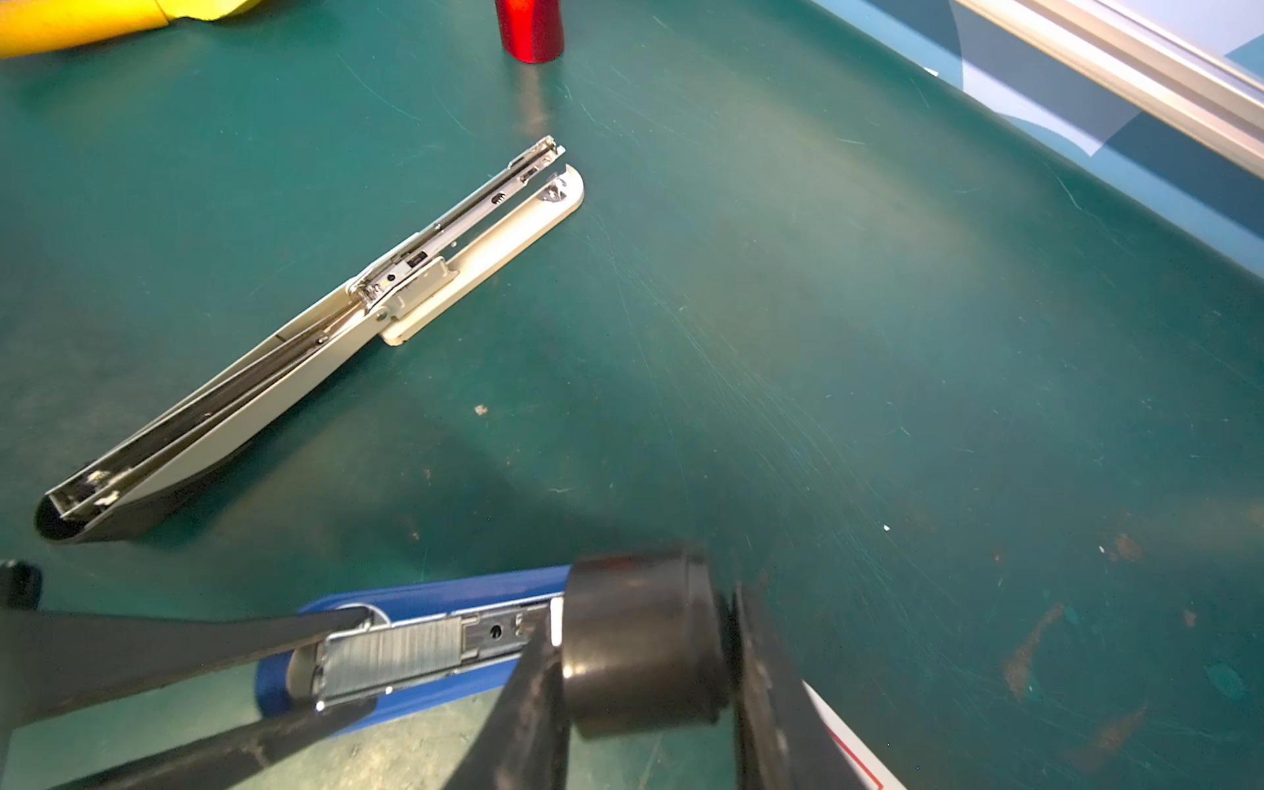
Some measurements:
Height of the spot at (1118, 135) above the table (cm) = 3
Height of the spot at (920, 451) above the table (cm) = 0
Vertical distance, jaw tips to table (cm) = 13
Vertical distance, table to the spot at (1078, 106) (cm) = 3
